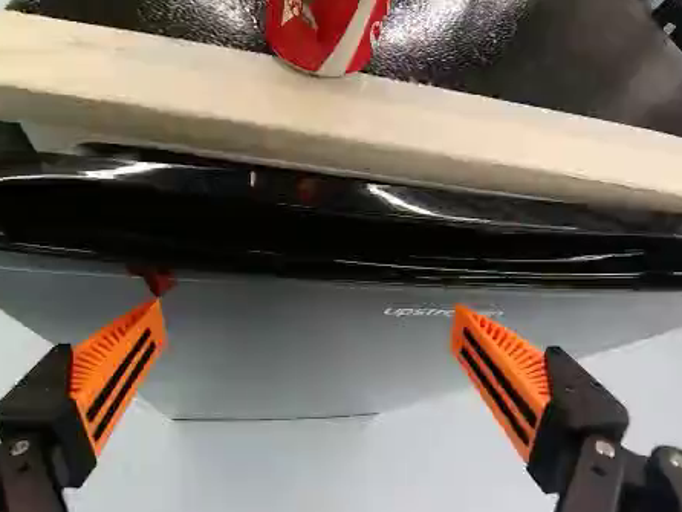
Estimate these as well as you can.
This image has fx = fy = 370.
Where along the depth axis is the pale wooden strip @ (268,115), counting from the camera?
About 17 cm
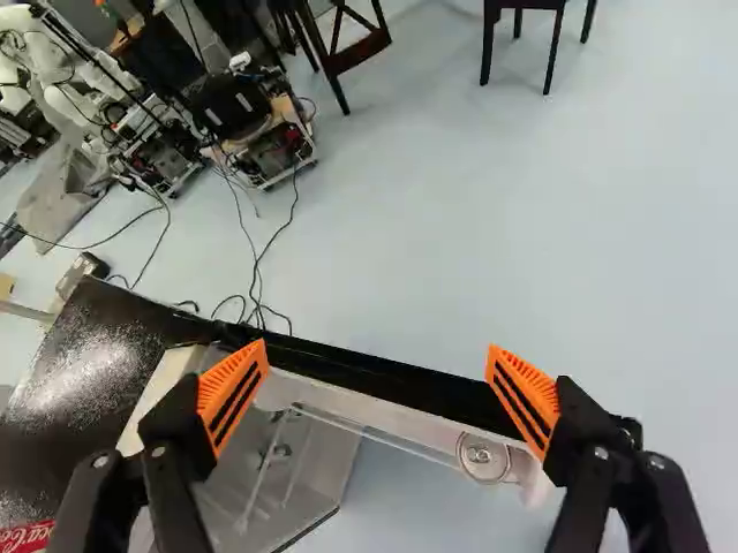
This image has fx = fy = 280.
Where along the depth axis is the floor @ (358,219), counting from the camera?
About 144 cm
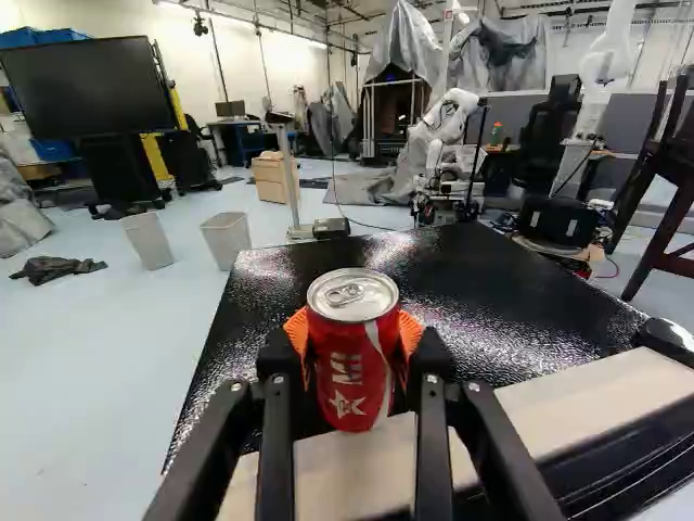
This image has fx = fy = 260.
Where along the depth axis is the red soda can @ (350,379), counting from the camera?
About 16 cm
